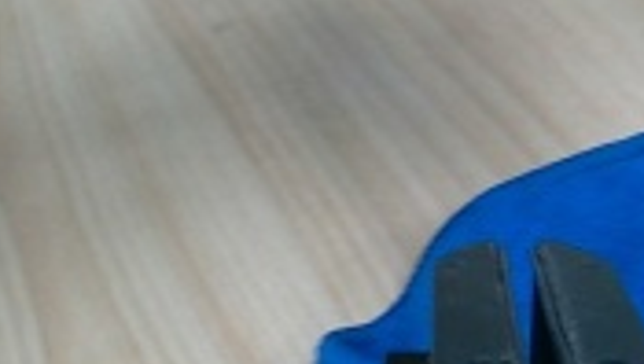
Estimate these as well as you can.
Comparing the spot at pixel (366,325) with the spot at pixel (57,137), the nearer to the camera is the spot at pixel (366,325).
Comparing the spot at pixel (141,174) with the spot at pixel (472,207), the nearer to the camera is the spot at pixel (472,207).
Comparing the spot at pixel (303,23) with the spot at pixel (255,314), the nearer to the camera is the spot at pixel (255,314).
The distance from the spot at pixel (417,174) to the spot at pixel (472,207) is 0.02 metres.
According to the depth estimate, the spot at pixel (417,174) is 0.22 metres from the camera.
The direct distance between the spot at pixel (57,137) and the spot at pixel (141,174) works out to 0.03 metres.
